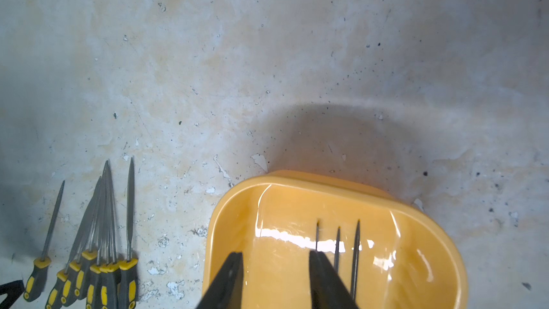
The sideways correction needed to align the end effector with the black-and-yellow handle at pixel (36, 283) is 322 millimetres left.
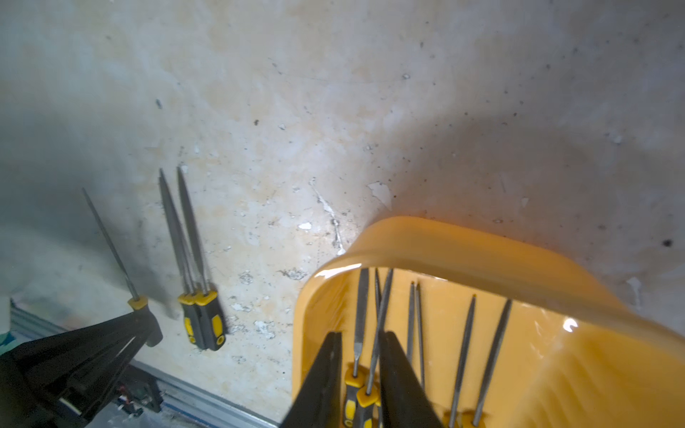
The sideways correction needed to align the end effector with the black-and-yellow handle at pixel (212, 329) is 141 millimetres left.
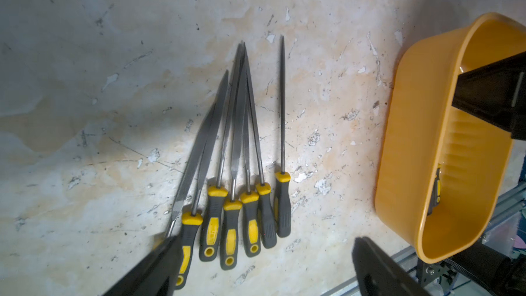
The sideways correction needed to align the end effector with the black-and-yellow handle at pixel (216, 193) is 46 millimetres left.
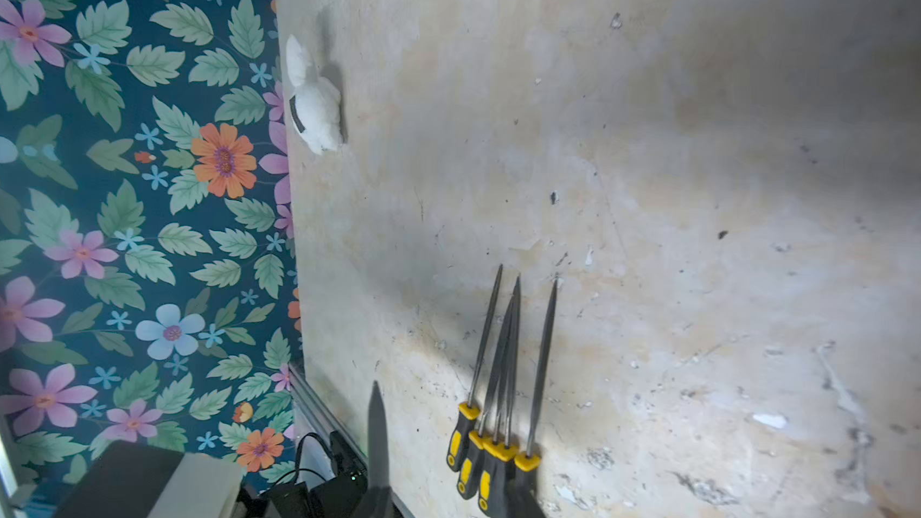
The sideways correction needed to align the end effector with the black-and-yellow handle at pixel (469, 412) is 24 millimetres right.
